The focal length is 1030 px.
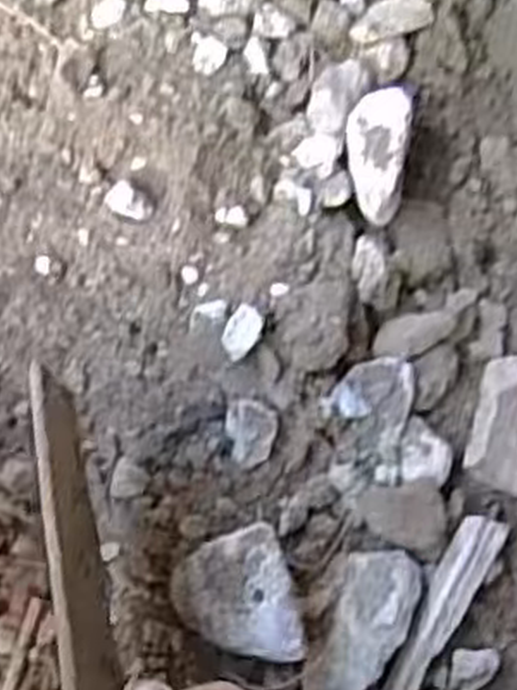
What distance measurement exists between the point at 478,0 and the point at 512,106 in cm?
6.6

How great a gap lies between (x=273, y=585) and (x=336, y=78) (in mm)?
295

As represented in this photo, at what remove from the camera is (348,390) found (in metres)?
0.558

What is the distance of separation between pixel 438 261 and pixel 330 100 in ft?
0.365

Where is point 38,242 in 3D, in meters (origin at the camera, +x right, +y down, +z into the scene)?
(-0.122, -0.056, 0.577)

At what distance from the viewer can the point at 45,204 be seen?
584 millimetres

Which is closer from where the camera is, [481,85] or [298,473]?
[298,473]

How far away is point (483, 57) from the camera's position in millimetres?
643

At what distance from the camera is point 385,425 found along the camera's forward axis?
55.6 cm

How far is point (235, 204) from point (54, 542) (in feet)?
0.847

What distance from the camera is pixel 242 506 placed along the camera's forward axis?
530 mm

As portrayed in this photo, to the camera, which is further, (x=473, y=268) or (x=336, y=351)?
(x=473, y=268)

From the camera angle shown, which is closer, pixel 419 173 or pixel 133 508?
pixel 133 508

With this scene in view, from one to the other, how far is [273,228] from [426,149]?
120mm

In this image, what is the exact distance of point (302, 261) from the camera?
1.859ft

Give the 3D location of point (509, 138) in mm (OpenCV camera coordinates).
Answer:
(153, -125, 639)

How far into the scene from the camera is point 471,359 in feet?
1.953

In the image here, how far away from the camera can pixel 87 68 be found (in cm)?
59.2

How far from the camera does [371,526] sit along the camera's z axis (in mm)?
546

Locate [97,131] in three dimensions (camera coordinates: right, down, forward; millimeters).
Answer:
(-91, -120, 594)

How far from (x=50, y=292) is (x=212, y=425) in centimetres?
11.9
